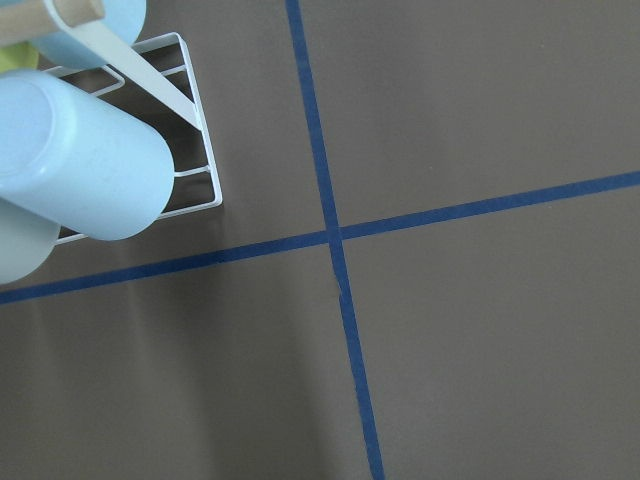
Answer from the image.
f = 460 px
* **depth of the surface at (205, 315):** 35.0 centimeters
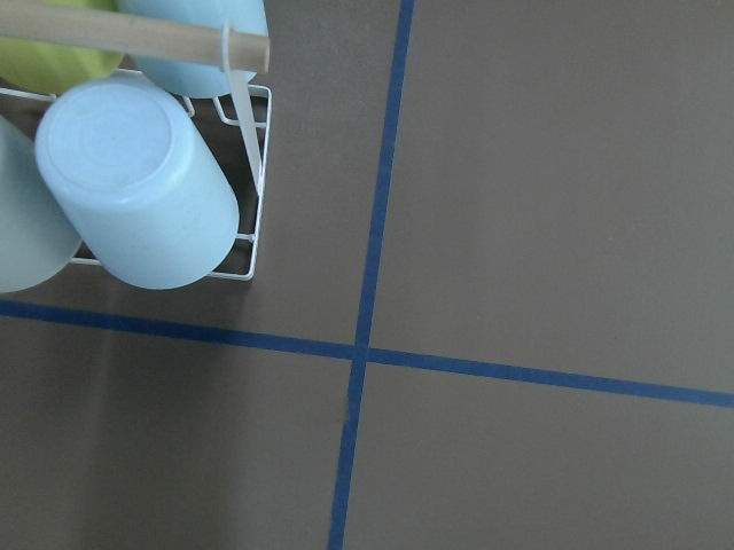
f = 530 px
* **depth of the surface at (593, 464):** 36.7 centimeters
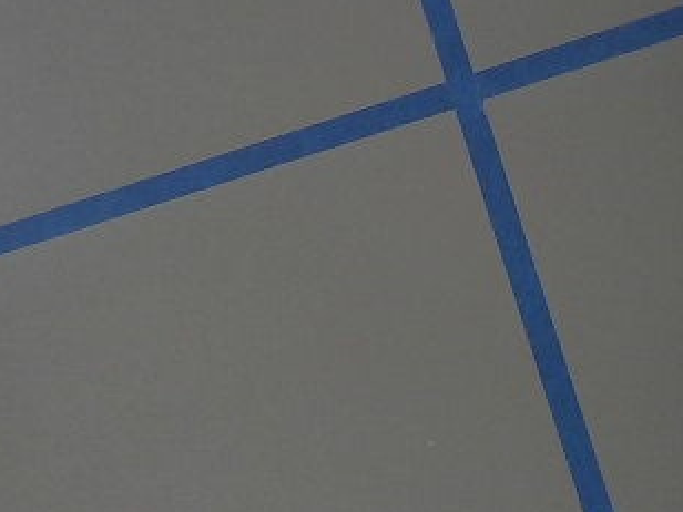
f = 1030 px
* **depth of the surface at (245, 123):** 36.4 centimeters
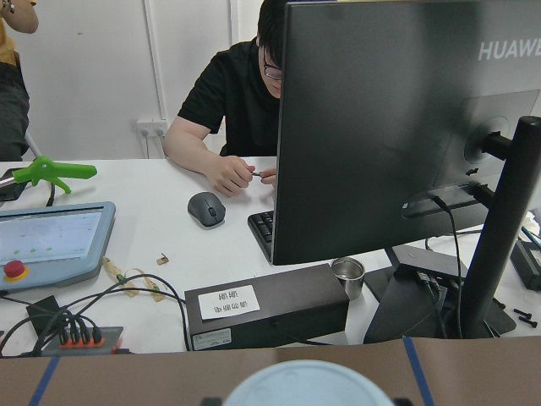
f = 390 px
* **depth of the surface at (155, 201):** 88.6 centimeters
